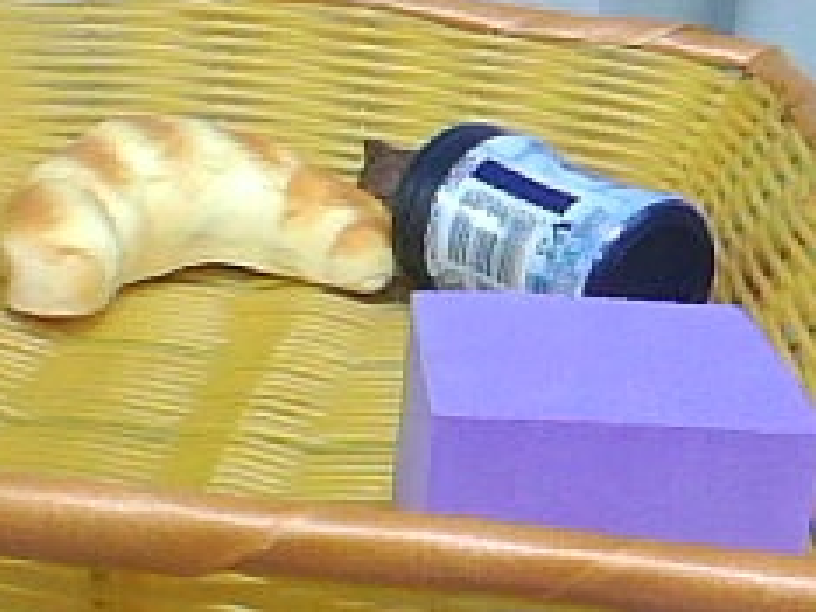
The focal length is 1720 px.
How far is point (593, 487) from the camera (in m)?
0.271
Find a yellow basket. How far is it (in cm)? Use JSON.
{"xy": [103, 568], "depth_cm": 21.1}
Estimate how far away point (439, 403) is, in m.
0.267
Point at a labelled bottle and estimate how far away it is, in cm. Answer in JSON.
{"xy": [492, 215], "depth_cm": 42.9}
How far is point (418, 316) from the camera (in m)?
0.299
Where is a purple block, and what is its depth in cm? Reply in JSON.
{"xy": [625, 417], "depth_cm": 26.7}
